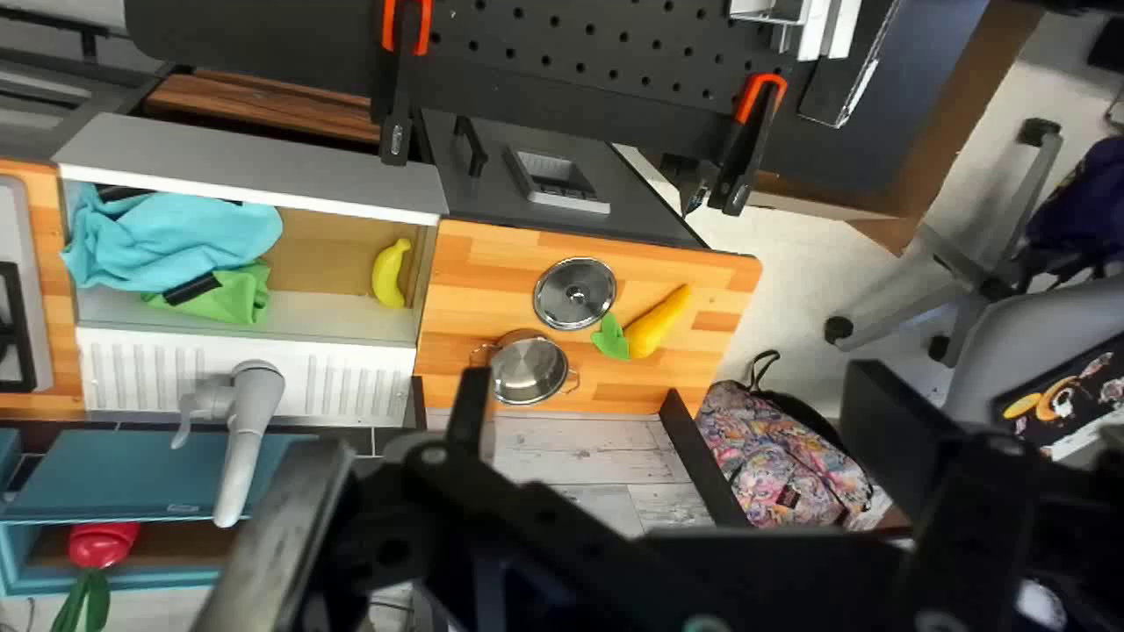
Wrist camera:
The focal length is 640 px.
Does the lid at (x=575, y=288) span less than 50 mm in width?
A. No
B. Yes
A
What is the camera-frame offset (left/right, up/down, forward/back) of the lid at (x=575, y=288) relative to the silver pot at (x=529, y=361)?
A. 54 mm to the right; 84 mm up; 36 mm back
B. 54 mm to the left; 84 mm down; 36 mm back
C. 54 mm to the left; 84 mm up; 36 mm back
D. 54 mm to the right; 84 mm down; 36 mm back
A
